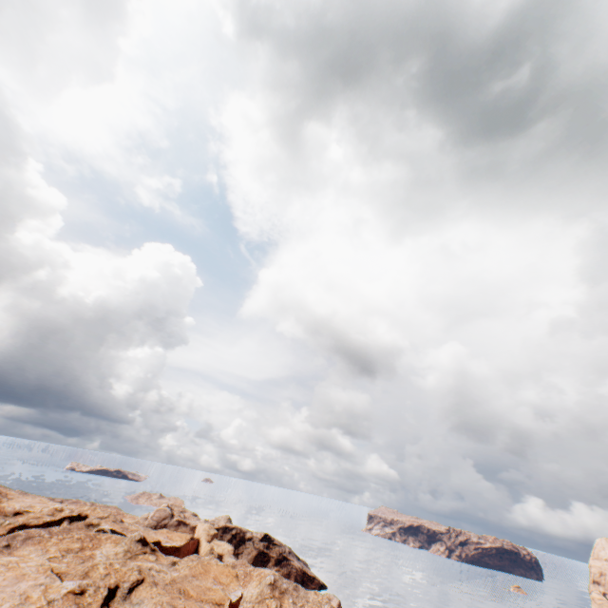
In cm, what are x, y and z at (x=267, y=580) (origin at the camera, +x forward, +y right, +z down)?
(5950, -716, 5420)

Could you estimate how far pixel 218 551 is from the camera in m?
74.6

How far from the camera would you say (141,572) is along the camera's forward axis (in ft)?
132

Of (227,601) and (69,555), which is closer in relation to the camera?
(227,601)

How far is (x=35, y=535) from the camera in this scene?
155 feet

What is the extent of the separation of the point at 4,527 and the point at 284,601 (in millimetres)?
51975

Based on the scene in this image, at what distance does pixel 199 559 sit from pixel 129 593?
2744 centimetres

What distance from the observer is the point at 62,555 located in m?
45.3

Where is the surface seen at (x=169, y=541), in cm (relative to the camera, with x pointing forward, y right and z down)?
(6912, -3057, 5390)

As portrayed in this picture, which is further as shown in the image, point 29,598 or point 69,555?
point 69,555

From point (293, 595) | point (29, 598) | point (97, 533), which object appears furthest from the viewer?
point (293, 595)

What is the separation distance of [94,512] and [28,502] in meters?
14.0

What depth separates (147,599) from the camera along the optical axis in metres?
35.9

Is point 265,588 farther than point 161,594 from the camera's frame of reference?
Yes

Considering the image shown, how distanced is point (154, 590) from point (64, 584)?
9859 millimetres

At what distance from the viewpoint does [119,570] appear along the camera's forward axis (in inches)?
1543

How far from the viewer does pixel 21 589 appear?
107ft

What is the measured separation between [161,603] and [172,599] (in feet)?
5.20

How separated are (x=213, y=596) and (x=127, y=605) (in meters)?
11.2

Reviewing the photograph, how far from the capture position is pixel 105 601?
111 ft

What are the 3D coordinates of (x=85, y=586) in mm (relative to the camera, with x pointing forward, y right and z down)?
(34469, -24721, 32045)

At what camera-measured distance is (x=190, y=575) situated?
45.6 metres

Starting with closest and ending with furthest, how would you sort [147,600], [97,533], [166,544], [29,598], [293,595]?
[29,598], [147,600], [97,533], [293,595], [166,544]
